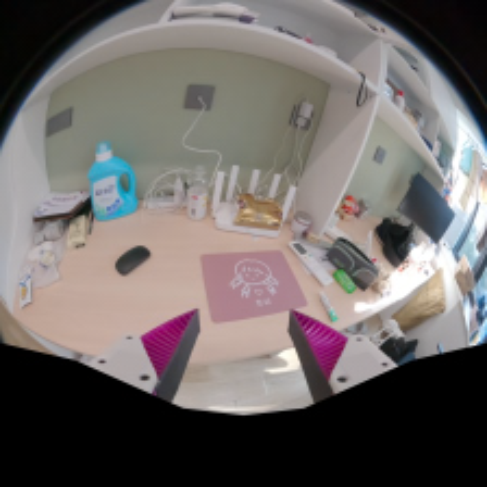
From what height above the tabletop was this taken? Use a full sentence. The lens's height over the tabletop is 405 millimetres.
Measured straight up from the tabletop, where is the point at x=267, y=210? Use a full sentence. Relative to the tabletop, the height of the point at x=267, y=210 is 94 millimetres.
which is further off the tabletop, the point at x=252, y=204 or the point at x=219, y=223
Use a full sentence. The one that's higher is the point at x=252, y=204.
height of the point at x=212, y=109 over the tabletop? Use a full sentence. Measured up from the tabletop, the point at x=212, y=109 is at 366 millimetres.
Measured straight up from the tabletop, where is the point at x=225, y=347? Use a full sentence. Measured up from the tabletop, the point at x=225, y=347 is at 0 millimetres.
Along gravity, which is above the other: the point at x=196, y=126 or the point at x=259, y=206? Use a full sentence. The one that's higher is the point at x=196, y=126.
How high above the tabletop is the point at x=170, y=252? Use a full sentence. The point at x=170, y=252 is 0 millimetres above the tabletop.
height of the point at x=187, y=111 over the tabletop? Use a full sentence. Relative to the tabletop, the height of the point at x=187, y=111 is 353 millimetres.
